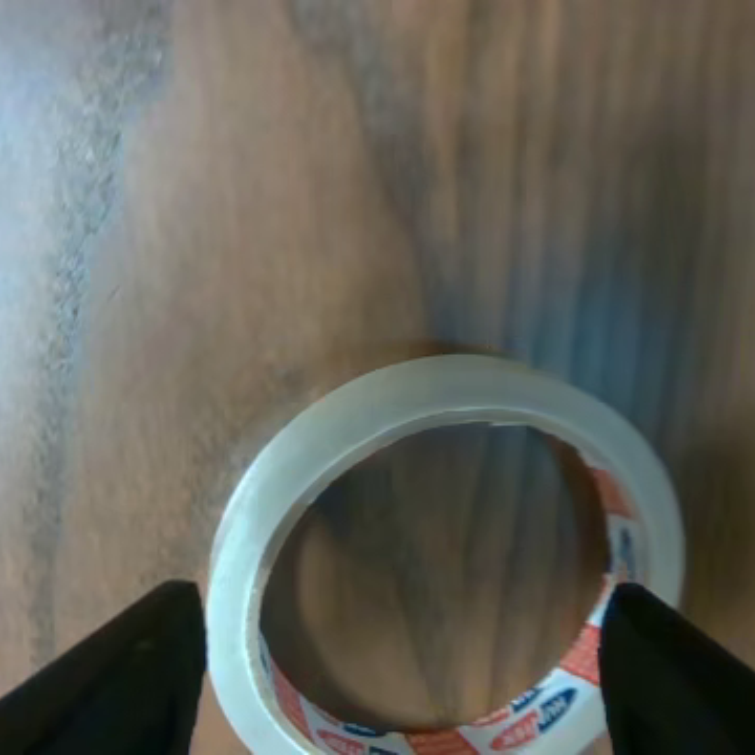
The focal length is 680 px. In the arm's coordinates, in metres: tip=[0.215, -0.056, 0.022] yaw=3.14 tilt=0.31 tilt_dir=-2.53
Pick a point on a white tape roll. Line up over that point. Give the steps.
White tape roll: at (437, 391)
Going straight down, the gripper lands at: (344, 503)
Error right in the picture ≈ 0.015 m
Error up in the picture ≈ 0.024 m
Picture right, in the arm's axes = (cos(yaw), sin(yaw)) = (cos(3.14), sin(3.14)) = (-1.000, 0.002)
Picture up, in the arm's axes = (-sin(yaw), cos(yaw)) = (-0.002, -1.000)
Move = error right * picture right + error up * picture up = 0.015 * (-1.000, 0.002) + 0.024 * (-0.002, -1.000) = (-0.015, -0.024) m
Target = tip + move = (0.215, -0.056) + (-0.015, -0.024) = (0.200, -0.080) m
Length of the move = sqrt((-0.015)^2 + (-0.024)^2) = 0.028 m
Lined up already (within 0.02 m)? 0.028 >= 0.02, so no
